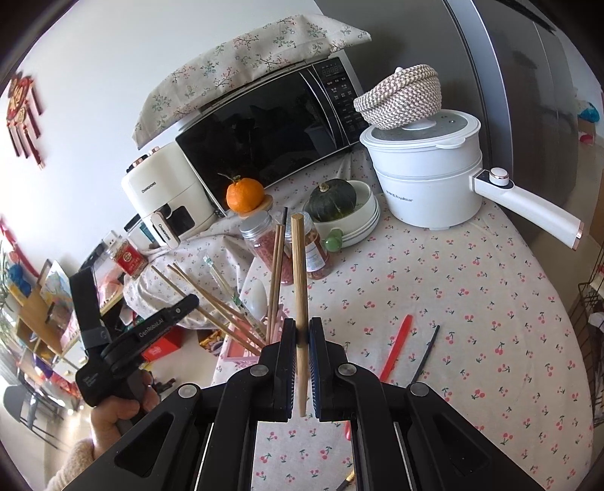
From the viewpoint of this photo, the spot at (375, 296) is 14.0 inches away.
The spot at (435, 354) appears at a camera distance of 9.7 inches.
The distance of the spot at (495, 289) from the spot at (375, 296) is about 7.7 inches.
